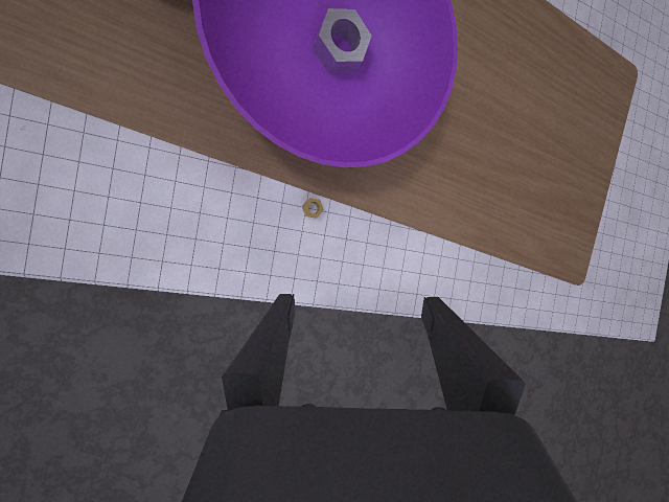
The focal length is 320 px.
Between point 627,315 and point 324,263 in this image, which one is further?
point 627,315

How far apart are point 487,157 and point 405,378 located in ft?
3.41

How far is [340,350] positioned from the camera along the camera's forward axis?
3.507ft

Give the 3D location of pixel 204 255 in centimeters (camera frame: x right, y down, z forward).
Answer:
(-8.5, 0.3, 21.0)

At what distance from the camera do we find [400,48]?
227 mm

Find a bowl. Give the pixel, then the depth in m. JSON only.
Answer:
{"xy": [321, 99], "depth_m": 0.221}

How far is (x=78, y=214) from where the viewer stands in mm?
187

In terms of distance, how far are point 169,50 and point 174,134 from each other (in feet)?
0.16

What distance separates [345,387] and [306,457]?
1.10 metres

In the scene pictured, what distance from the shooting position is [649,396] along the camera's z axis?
1.60 m

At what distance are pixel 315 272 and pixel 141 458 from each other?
102.4 centimetres

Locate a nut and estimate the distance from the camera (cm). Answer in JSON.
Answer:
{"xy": [317, 203], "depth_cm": 22.5}

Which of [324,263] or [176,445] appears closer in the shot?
[324,263]

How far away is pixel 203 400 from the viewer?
0.94m

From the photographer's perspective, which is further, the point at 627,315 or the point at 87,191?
the point at 627,315

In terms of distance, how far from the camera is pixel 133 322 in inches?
34.45

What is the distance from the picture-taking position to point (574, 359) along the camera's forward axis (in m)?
1.42

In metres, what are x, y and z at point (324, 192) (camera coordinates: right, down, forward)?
(-0.007, -0.042, 0.230)

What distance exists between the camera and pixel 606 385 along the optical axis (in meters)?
1.50
